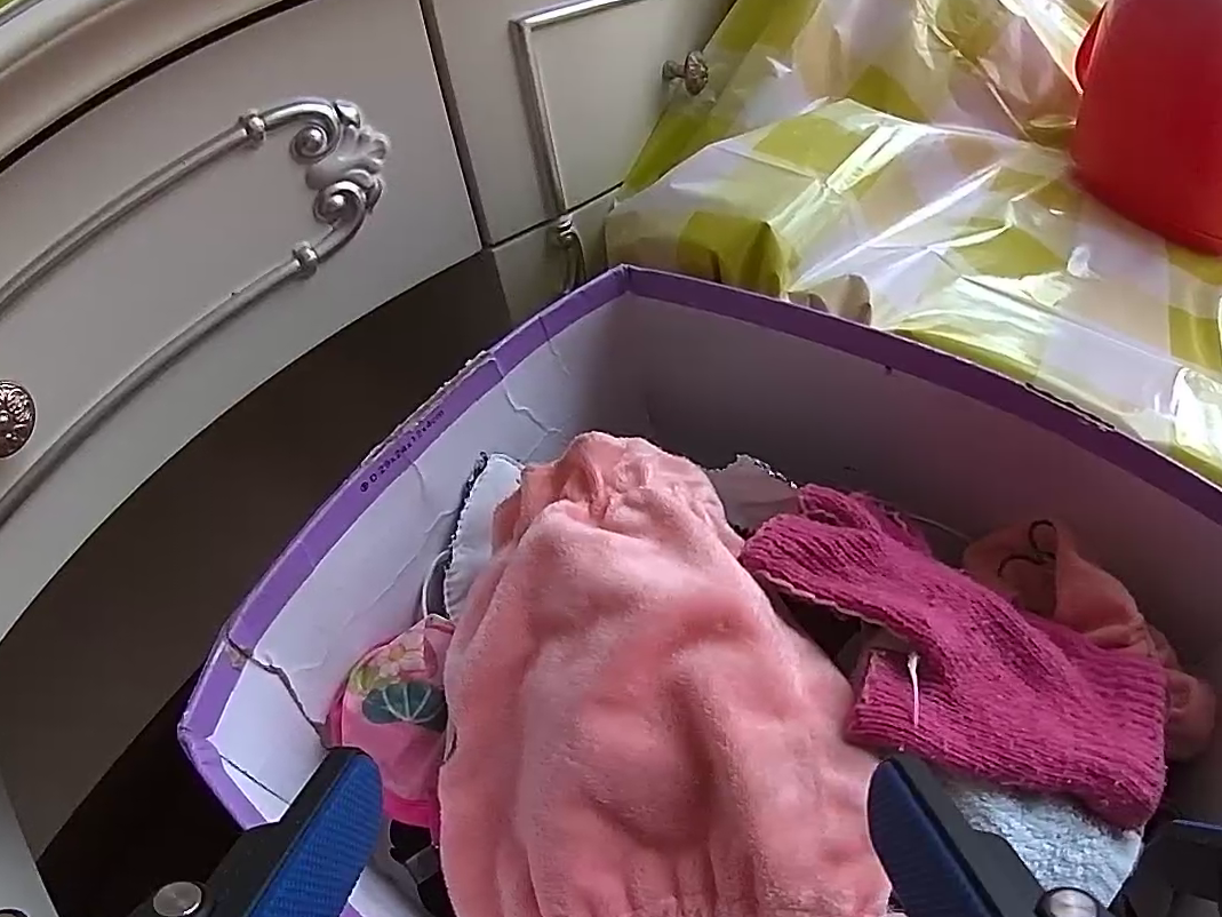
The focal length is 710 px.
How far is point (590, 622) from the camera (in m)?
0.208
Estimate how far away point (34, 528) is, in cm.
22.1
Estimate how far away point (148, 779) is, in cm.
76.9
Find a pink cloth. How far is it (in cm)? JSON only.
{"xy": [649, 786], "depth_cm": 18.7}
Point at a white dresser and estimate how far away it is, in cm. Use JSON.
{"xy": [186, 202], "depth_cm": 20.8}
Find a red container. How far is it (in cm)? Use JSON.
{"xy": [1139, 110], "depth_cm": 25.6}
